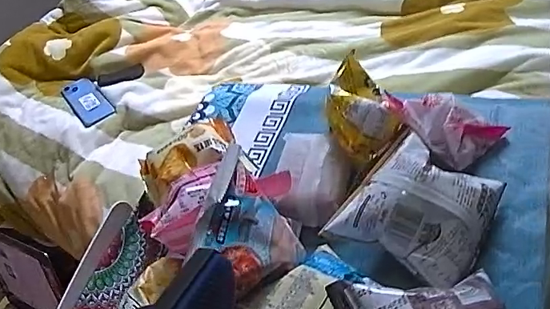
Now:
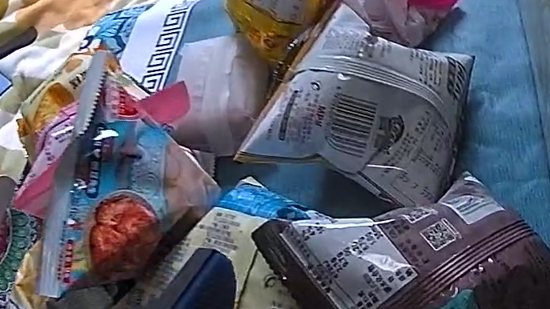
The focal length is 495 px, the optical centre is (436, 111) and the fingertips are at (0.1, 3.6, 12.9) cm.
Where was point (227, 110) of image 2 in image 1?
[316, 194]
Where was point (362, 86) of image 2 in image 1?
[414, 200]
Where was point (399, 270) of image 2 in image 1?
out of view
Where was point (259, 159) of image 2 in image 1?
[337, 237]
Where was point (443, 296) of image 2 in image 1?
out of view
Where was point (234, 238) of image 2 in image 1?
[312, 287]
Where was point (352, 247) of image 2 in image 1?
[387, 306]
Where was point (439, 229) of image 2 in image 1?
[444, 305]
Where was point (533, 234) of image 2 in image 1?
out of view
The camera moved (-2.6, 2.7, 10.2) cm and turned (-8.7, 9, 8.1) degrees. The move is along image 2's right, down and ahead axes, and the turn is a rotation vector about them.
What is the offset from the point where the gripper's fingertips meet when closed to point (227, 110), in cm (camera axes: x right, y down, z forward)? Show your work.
In image 1: (316, 194)
Lens distortion: too large to triangulate
Depth ≈ 27.7 cm
Right of the camera ≈ -12.5 cm
Down from the camera ≈ -0.1 cm
Offset = (right, down, depth) - fingertips = (-12.5, -0.1, 27.7) - (0.1, 3.6, 12.9) = (-12.6, -3.7, 14.8) cm
Would the fingertips close on that exact spot? no
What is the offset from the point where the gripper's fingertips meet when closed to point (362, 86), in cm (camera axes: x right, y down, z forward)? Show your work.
In image 1: (414, 200)
Lens distortion: too large to triangulate
Depth ≈ 22.6 cm
Right of the camera = (x - centre x) * depth / focal length = (362 - 436) * 22.6 / 495 = -3.4 cm
Down from the camera = (y - centre y) * depth / focal length = (86 - 111) * 22.6 / 495 = -1.1 cm
Offset = (right, down, depth) - fingertips = (-3.4, -1.1, 22.6) - (0.1, 3.6, 12.9) = (-3.5, -4.7, 9.7) cm
Would the fingertips close on that exact spot? no
